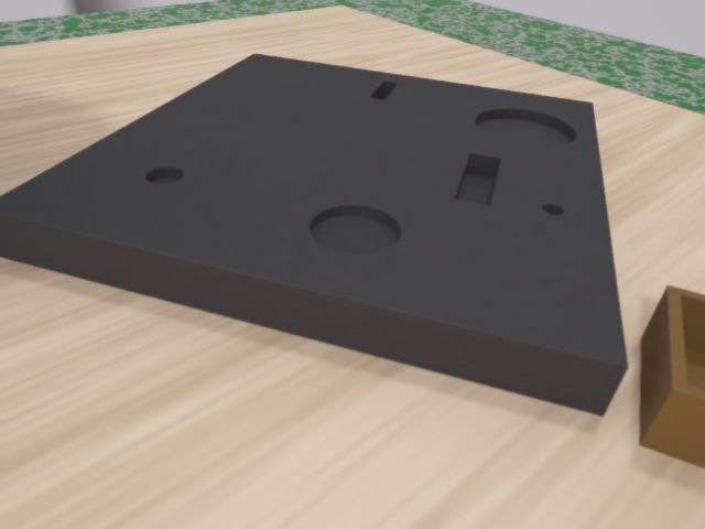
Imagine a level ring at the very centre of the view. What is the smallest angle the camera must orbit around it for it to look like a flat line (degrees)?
36
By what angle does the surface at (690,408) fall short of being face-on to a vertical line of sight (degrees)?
90
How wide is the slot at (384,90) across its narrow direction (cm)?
0.9
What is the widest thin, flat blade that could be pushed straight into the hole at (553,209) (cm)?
0.8
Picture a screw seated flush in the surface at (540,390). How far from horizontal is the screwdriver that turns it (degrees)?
0
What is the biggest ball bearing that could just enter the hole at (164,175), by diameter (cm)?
1.5
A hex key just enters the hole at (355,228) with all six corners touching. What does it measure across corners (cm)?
3.2
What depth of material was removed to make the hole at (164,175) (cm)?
0.5
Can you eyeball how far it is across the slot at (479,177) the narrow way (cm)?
1.4
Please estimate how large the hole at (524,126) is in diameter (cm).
5.0
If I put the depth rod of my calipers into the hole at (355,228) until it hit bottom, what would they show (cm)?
0.4
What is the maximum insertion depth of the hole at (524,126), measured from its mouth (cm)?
0.6
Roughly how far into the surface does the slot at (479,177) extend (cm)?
1.0
